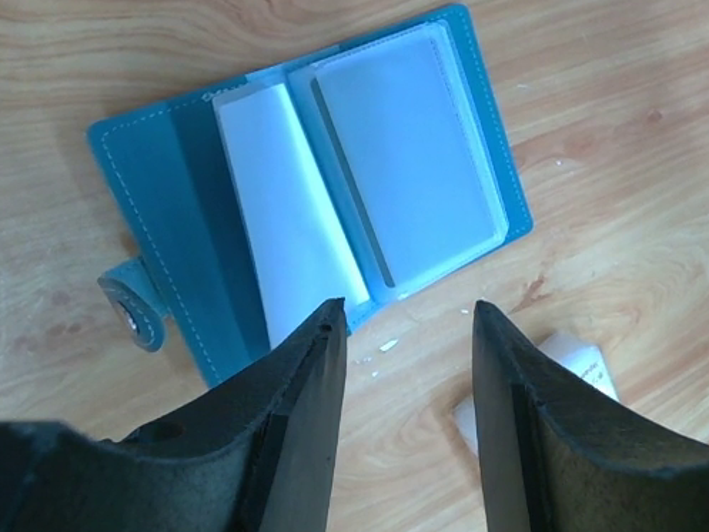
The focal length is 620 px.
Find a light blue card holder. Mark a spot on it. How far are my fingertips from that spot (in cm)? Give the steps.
Where the fingertips would meet: at (407, 312), depth ≈ 14.9 cm
Light blue card holder: at (315, 180), depth ≈ 22.6 cm
Ahead = object depth - fingertip depth = 22.6 - 14.9 = 7.7 cm
Right of the fingertips ≈ -3.4 cm
Down from the fingertips ≈ -3.9 cm
Distance = √(ahead² + right² + down²) = √(7.7² + (-3.4)² + (-3.9)²) = 9.3 cm
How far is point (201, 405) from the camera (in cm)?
8.4
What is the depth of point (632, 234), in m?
0.314
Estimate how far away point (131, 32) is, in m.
0.209
